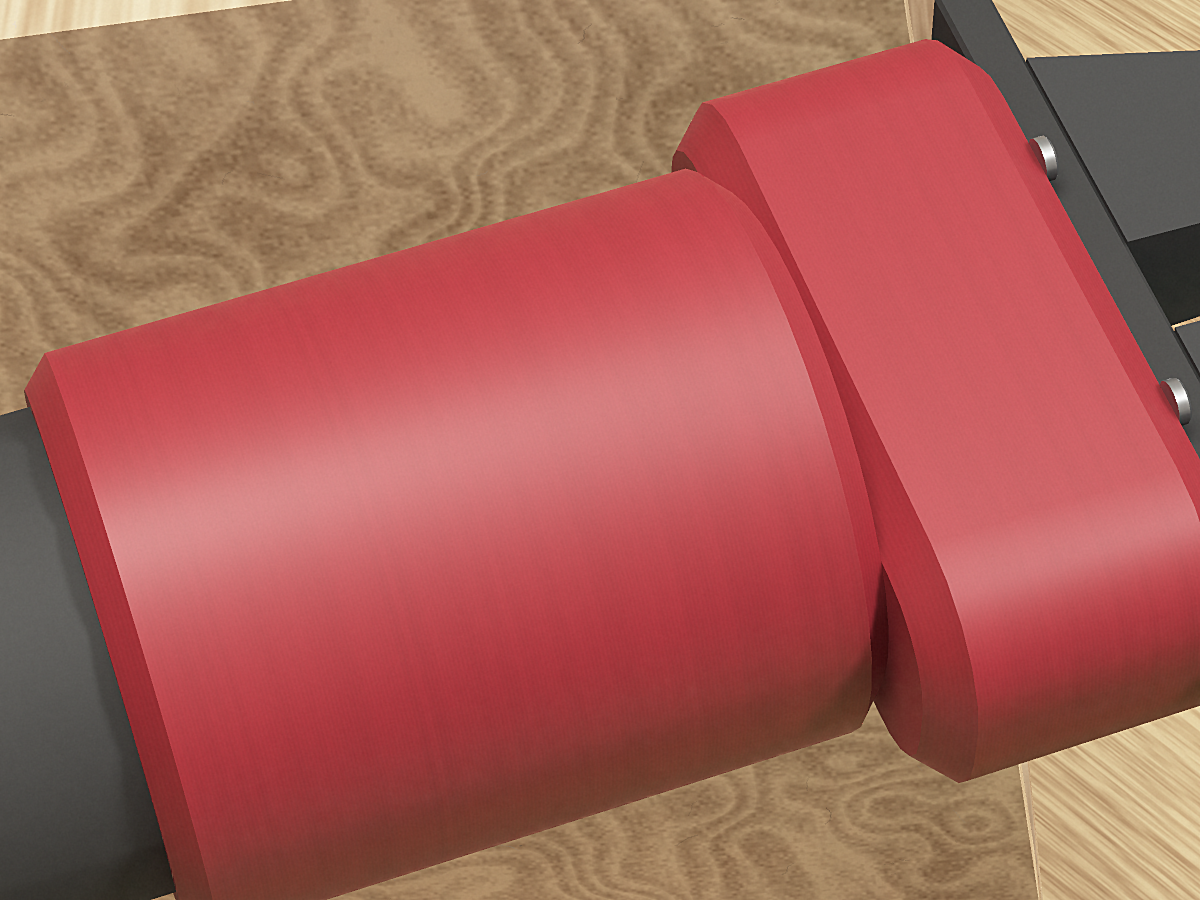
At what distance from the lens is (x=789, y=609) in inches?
13.80

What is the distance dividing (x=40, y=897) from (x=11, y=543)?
3.5 cm

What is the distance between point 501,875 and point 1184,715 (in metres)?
0.15

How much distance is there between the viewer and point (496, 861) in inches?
23.04

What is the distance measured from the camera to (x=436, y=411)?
1.131ft

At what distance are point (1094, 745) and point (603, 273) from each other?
33.4 centimetres

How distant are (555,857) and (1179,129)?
9.04 inches

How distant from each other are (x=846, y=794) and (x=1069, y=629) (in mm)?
223

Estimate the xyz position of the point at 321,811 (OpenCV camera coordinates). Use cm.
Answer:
(-2.7, 3.5, 34.6)

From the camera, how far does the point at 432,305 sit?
35.3 centimetres

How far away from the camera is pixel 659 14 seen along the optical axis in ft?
1.46

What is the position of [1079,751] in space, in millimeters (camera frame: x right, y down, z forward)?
(89, 56, 667)

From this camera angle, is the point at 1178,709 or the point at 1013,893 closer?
the point at 1178,709

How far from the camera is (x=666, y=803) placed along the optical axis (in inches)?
22.55

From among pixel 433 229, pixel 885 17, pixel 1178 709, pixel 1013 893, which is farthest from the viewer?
pixel 1013 893

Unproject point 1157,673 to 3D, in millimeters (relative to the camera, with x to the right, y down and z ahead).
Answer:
(56, 22, 358)

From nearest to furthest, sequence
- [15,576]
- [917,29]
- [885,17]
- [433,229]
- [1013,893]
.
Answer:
[15,576]
[885,17]
[433,229]
[1013,893]
[917,29]

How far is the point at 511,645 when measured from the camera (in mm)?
344

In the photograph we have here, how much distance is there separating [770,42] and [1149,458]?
110 millimetres

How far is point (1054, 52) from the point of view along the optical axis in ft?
2.58

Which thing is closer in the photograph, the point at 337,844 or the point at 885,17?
the point at 337,844

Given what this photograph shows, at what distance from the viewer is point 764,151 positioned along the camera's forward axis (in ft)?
1.25
